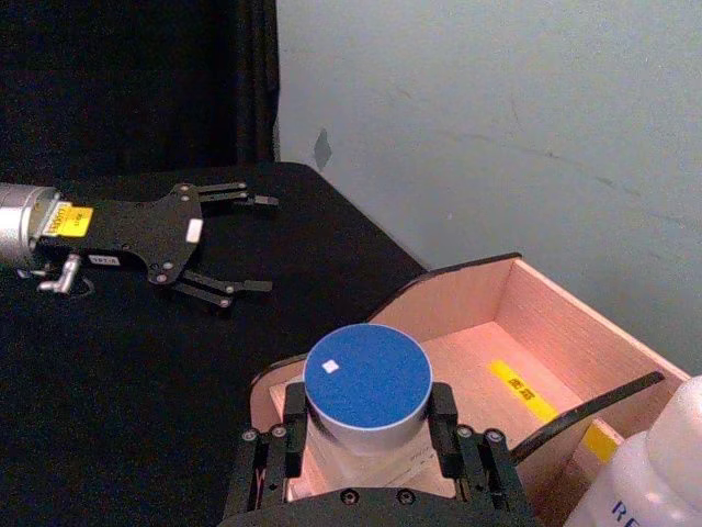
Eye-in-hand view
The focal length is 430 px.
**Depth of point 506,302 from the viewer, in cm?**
30.4 centimetres

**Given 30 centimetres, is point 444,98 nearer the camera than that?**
No

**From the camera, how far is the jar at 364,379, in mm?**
153 millimetres

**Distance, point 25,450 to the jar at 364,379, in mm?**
279 millimetres

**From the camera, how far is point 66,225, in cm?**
27.8 centimetres

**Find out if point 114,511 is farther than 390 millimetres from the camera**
No

